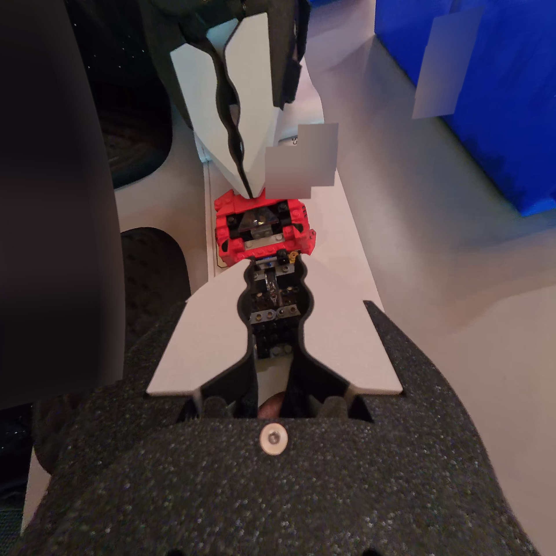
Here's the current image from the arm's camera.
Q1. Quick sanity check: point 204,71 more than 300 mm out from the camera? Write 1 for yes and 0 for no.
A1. 0

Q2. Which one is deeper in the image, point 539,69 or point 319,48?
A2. point 319,48

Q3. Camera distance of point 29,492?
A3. 168 mm

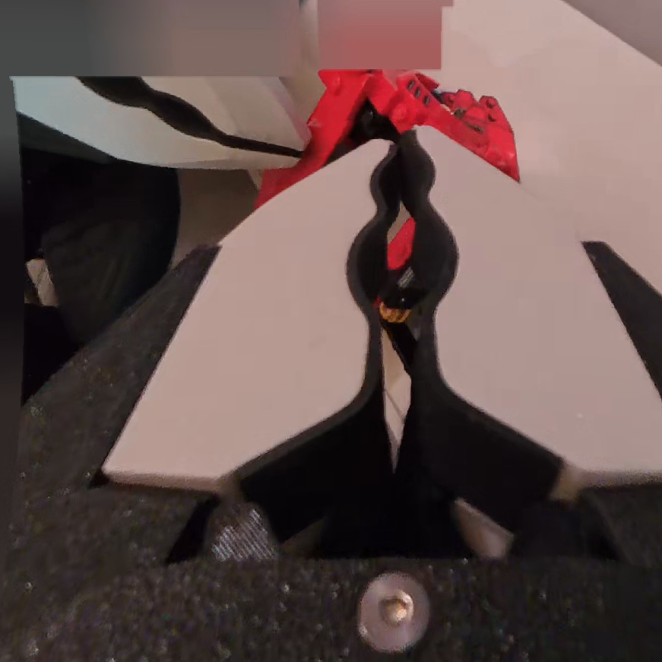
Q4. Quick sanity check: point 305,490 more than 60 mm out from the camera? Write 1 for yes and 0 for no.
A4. 1

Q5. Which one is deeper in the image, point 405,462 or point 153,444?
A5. point 405,462

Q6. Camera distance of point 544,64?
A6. 149 mm

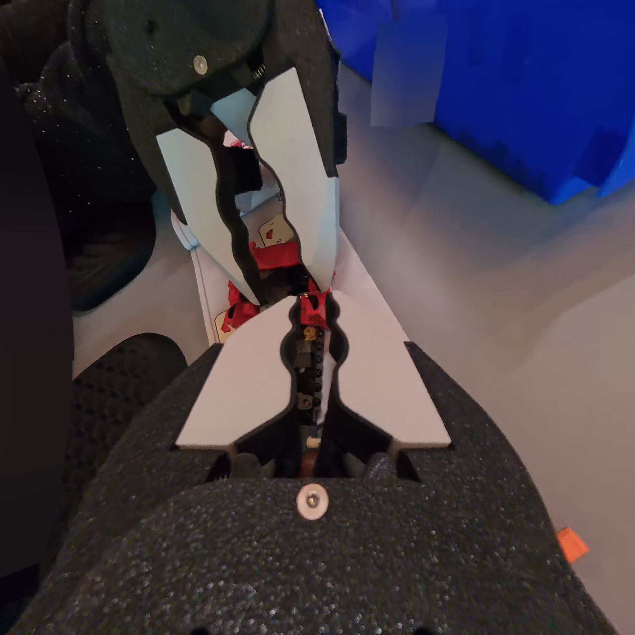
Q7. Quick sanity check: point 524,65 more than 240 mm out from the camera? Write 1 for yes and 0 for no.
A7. 0

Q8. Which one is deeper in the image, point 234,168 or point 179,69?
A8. point 234,168

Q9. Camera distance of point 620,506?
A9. 103 mm

